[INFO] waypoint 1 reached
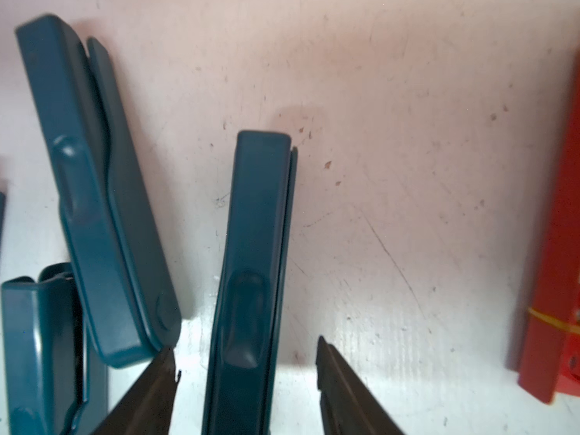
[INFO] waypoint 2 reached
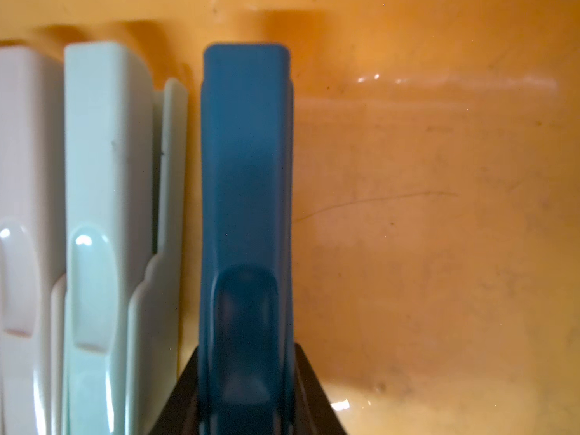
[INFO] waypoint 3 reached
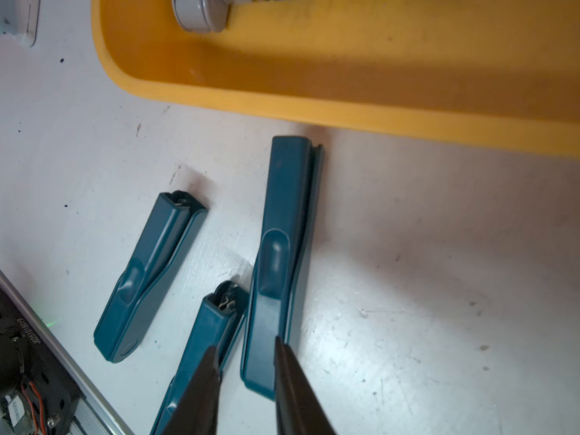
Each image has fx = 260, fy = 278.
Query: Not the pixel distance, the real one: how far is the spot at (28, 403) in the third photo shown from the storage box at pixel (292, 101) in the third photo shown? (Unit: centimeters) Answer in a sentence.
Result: Measured point to point, the spot at (28, 403) in the third photo shown and the storage box at pixel (292, 101) in the third photo shown are 39.1 cm apart.
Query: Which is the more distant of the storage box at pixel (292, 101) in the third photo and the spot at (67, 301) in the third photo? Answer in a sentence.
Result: From the camera's viewpoint, the farther of the storage box at pixel (292, 101) in the third photo and the spot at (67, 301) in the third photo is the spot at (67, 301) in the third photo.
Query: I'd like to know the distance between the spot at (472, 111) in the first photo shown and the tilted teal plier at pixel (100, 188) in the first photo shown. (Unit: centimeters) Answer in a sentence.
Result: From the spot at (472, 111) in the first photo shown to the tilted teal plier at pixel (100, 188) in the first photo shown it is 17.1 cm.
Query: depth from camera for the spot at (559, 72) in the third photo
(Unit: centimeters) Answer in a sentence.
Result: Relative to the camera, the spot at (559, 72) in the third photo sits at a depth of 13.7 cm.
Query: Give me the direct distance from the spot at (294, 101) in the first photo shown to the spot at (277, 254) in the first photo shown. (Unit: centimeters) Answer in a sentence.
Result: The Euclidean distance from the spot at (294, 101) in the first photo shown to the spot at (277, 254) in the first photo shown measures 7.3 cm.
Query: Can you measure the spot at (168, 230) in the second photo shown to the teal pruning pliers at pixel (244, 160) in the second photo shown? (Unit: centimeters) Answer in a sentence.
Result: The real-world distance between the spot at (168, 230) in the second photo shown and the teal pruning pliers at pixel (244, 160) in the second photo shown is approximately 4.0 cm.
